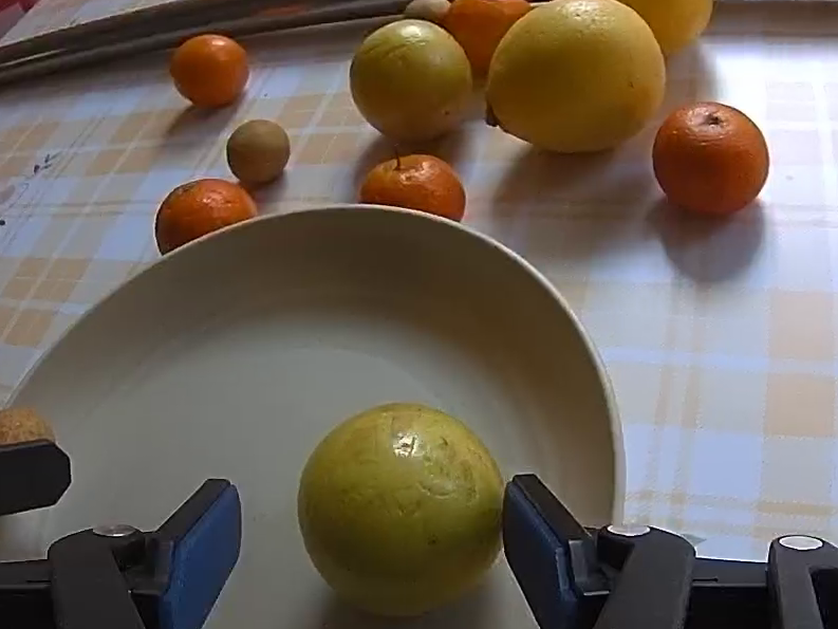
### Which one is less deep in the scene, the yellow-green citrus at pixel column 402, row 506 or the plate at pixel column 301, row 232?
yellow-green citrus

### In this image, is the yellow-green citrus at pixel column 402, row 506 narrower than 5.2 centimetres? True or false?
True

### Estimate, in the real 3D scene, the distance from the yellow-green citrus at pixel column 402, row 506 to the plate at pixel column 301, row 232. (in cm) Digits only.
14.2

